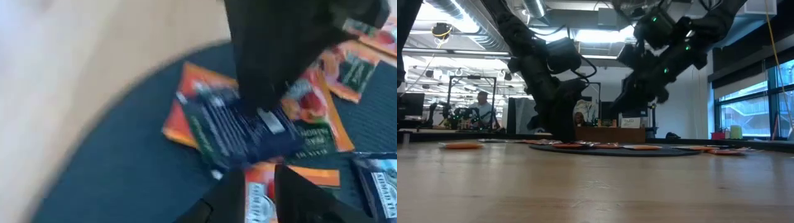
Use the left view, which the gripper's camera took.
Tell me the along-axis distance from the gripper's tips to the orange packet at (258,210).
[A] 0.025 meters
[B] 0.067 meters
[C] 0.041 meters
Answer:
[C] 0.041 meters
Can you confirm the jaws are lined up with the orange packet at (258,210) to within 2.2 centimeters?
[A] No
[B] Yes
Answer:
[A] No
